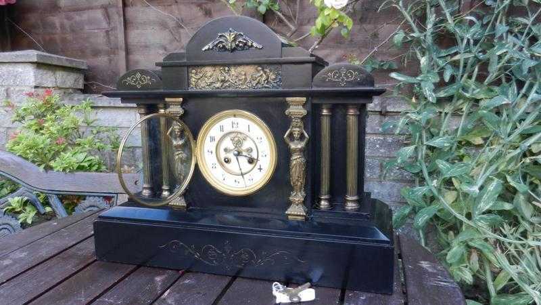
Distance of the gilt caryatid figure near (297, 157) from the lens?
About 85.1 centimetres
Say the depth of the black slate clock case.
About 89.2 centimetres
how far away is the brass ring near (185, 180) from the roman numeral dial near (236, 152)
About 10.7 centimetres
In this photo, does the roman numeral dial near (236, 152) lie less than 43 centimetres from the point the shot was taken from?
No
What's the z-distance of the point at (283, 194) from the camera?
About 88.6 centimetres
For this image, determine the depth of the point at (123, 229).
About 90.1 centimetres
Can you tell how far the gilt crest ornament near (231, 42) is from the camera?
About 86.2 centimetres
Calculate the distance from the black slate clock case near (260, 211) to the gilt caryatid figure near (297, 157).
About 11.5 centimetres
